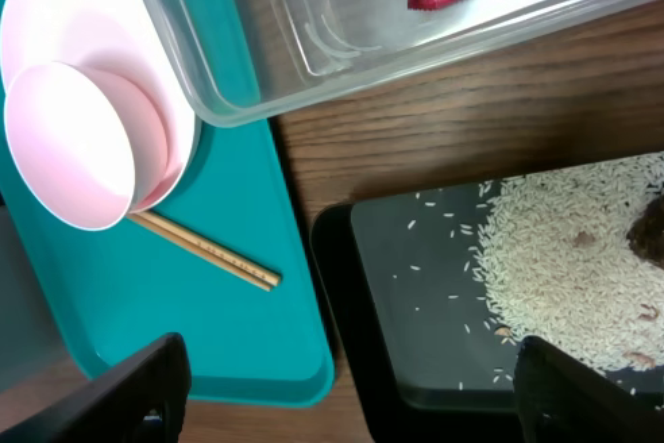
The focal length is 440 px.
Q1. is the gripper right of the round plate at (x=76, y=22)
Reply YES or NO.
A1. YES.

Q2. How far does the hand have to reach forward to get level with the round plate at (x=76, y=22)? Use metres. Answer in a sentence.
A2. The fingertips would come level with the round plate at (x=76, y=22) after a forward move of 0.27 metres.

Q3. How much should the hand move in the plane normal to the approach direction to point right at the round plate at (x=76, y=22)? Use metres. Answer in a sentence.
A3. The sideways and vertical offset from the gripper's axis to the round plate at (x=76, y=22) is 0.20 metres left and 0.06 metres up.

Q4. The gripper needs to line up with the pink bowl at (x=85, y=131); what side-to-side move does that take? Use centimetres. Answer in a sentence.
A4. The horizontal offset in the image from the tool tip to the pink bowl at (x=85, y=131) is 21 centimetres left.

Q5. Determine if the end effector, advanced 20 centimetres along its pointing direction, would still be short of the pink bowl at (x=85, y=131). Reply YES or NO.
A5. YES.

